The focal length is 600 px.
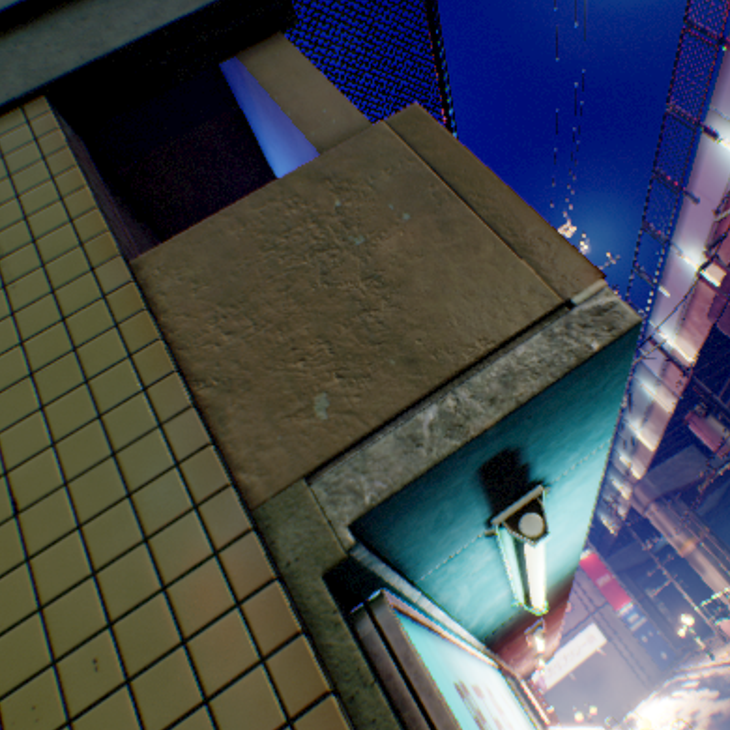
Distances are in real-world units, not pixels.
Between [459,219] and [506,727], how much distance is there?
2.08 m

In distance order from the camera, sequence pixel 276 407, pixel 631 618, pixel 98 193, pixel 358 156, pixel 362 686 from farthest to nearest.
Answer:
1. pixel 631 618
2. pixel 98 193
3. pixel 358 156
4. pixel 276 407
5. pixel 362 686

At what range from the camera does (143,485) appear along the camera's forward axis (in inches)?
66.0

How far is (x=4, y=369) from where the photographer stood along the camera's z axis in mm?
2000

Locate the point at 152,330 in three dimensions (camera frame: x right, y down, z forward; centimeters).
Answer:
(-63, -11, 193)

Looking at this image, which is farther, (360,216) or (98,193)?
(98,193)

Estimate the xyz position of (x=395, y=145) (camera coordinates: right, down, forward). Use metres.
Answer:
(0.12, -0.80, 2.13)

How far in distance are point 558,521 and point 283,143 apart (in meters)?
2.41

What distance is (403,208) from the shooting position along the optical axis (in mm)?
1978

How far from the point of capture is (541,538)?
2.18m

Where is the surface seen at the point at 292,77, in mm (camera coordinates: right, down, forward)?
(-308, -1309, 2745)

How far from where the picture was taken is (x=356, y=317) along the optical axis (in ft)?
5.96

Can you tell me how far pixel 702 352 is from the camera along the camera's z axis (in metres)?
22.1

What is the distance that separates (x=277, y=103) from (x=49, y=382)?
59.8 inches

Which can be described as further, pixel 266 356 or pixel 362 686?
pixel 266 356

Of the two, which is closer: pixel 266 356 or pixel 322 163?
pixel 266 356

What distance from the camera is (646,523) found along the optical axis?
1973 inches

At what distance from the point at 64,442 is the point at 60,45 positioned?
6.51 feet

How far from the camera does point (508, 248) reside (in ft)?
5.89

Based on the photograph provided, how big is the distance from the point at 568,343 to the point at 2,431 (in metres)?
1.63

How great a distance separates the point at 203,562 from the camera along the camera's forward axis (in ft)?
5.02

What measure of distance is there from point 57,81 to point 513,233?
2.10m

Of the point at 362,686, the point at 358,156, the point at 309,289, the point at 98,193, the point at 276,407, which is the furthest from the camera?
the point at 98,193
